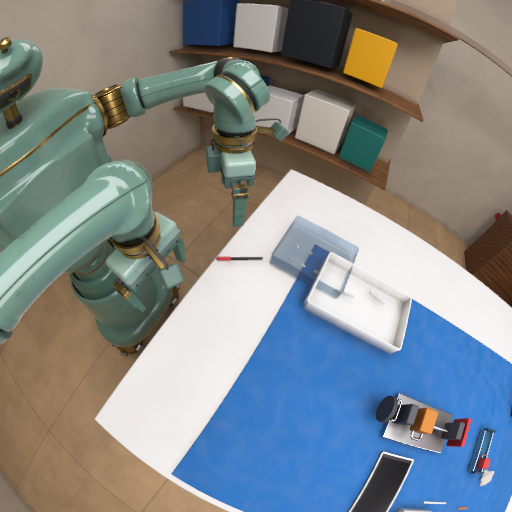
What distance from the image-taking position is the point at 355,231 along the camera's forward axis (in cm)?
79.3

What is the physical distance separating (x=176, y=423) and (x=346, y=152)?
151.0cm

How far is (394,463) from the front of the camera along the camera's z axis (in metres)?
0.371

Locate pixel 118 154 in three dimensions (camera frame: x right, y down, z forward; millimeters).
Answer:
(-997, -736, 1410)

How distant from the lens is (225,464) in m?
0.382

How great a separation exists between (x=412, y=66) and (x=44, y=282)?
173.2 centimetres

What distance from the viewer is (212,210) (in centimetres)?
173.5

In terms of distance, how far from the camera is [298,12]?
74.8cm

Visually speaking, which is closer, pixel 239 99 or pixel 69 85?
pixel 239 99

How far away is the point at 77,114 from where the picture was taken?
340 millimetres

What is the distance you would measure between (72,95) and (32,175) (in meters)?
0.185

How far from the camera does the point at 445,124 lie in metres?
1.334

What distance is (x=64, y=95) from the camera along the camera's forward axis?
294 millimetres

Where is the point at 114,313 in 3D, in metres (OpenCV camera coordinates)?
(-0.568, 0.231, 0.816)

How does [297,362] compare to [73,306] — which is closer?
[297,362]

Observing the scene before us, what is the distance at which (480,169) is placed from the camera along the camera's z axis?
4.465ft

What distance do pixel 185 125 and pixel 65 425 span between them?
2.464 m

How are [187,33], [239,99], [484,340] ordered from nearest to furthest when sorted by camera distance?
[239,99] < [484,340] < [187,33]

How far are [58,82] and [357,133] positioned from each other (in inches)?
67.42

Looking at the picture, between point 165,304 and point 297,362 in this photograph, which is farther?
point 165,304

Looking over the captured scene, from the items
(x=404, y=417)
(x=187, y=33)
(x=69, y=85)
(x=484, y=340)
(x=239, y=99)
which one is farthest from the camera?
(x=187, y=33)

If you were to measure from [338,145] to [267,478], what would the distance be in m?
1.621

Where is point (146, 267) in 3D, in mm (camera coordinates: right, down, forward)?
(-154, 16, 309)
